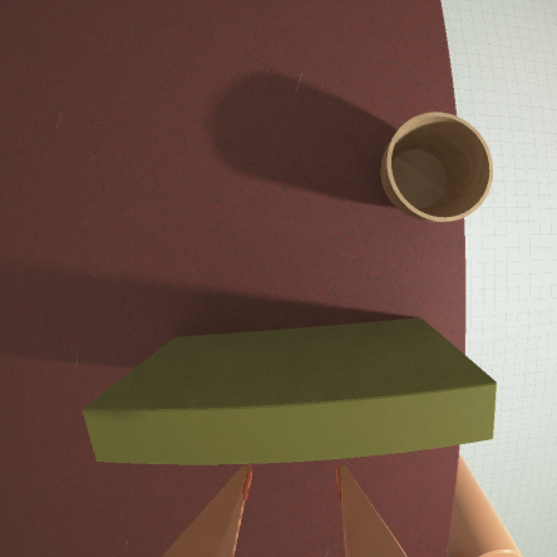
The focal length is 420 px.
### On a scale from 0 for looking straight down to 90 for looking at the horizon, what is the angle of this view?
8°

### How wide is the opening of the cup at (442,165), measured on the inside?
0.070 m

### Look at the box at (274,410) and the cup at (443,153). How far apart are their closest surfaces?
0.082 m

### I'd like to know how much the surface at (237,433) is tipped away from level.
0°

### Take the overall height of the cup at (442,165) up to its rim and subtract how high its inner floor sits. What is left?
0.072 m

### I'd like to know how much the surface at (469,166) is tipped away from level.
84°

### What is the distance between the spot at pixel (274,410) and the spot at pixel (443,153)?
0.249 m

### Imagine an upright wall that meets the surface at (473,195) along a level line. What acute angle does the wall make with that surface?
3°

